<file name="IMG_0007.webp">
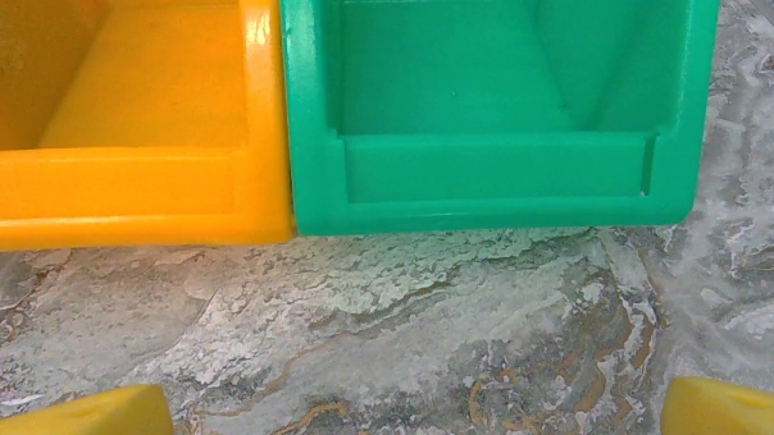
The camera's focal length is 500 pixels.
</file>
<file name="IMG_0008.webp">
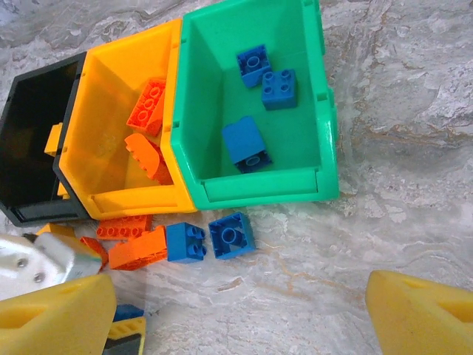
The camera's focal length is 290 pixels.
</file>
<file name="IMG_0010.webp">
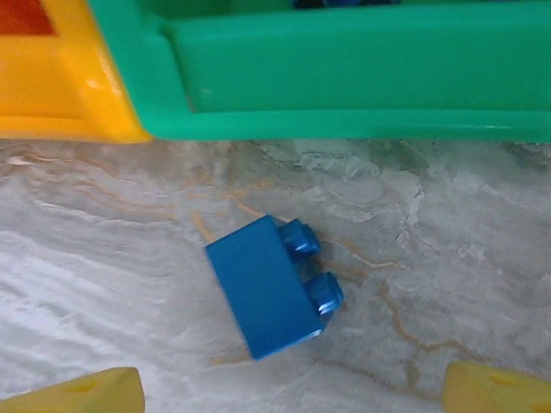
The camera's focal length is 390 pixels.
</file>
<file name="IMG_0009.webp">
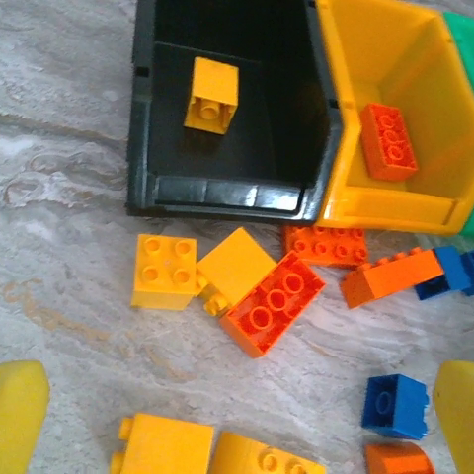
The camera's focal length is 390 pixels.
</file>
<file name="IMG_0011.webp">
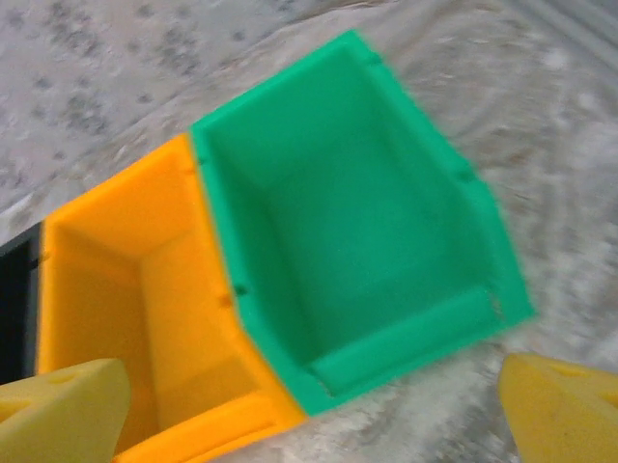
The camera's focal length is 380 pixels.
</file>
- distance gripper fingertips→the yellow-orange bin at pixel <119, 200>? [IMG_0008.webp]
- Roughly 216 mm
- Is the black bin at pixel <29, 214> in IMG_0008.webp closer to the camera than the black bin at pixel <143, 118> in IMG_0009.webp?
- Nope
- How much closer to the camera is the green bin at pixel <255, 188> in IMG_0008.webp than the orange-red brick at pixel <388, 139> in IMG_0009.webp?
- 85 mm
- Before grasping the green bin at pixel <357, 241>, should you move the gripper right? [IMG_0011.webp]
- Yep
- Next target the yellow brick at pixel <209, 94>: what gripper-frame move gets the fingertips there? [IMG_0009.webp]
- 21 mm left, 46 mm up, 210 mm forward
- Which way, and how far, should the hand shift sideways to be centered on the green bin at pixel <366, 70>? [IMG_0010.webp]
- 16 mm right
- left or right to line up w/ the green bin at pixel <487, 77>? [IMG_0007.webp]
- Right
